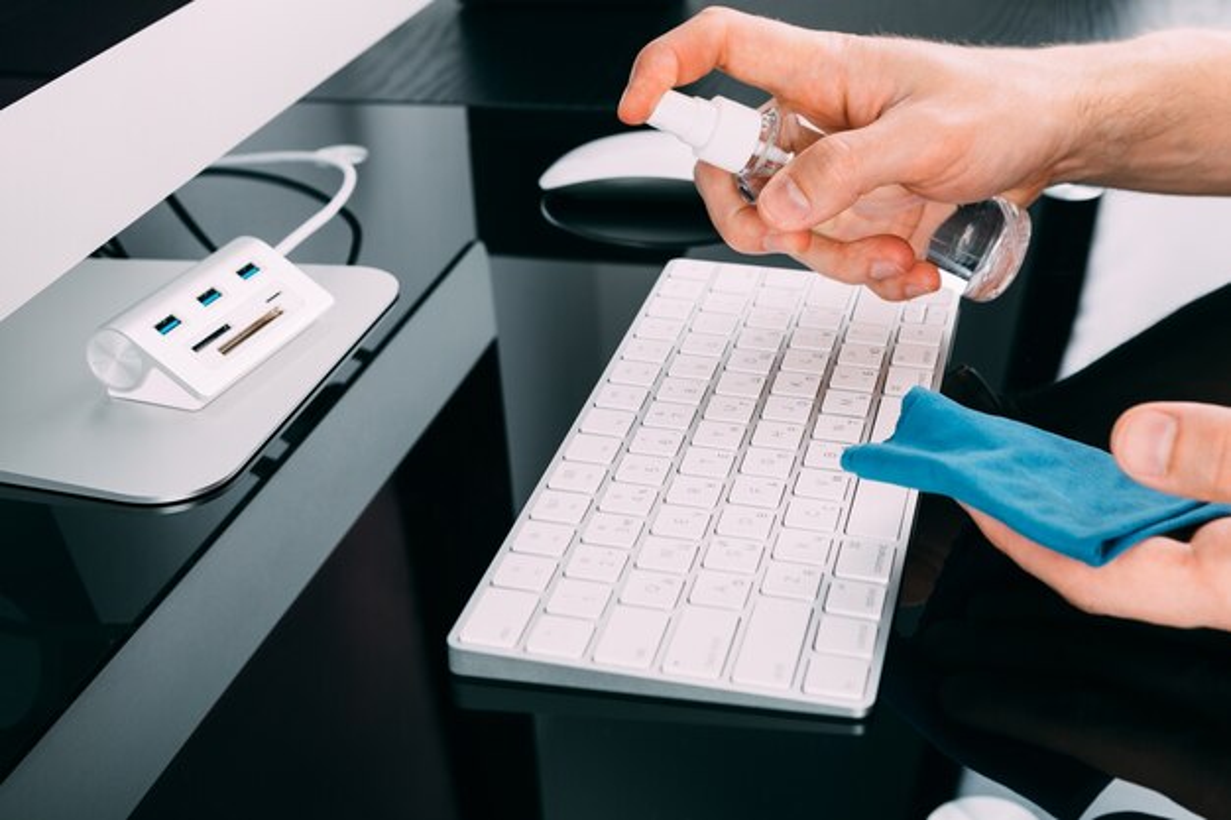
Need depth of the white spray nozzle located at x=710, y=128 from the camera. Use cm. Leave out the unit. Answer: 70.0
Range to the spot at pixel x=819, y=276? Use cm. Leave out the unit. Answer: 78.2
Check which of the keyboard key located at x=771, y=644 and the clear spray bottle located at x=775, y=142 is farther from the camera. Answer: clear spray bottle
Which of the computer mouse located at x=628, y=193 and the white keyboard located at x=720, y=504 is at the greater distance from the camera? Answer: computer mouse
Need the closer of the white usb cable located at x=315, y=158 and the spot at pixel x=984, y=297 to the camera. Answer: spot at pixel x=984, y=297
